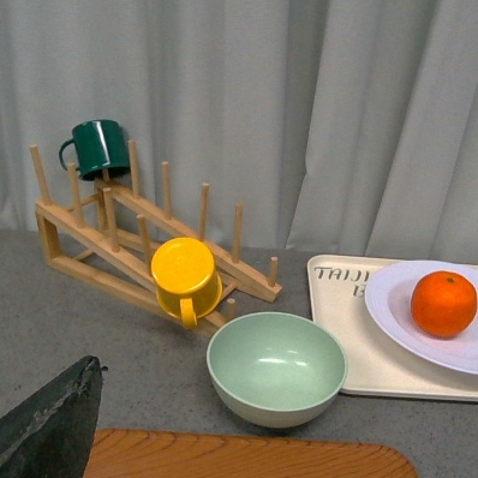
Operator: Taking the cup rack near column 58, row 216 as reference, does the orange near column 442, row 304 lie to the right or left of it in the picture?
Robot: right
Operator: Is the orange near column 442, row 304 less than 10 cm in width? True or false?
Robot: true
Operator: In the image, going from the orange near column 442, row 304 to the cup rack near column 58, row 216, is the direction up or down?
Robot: up
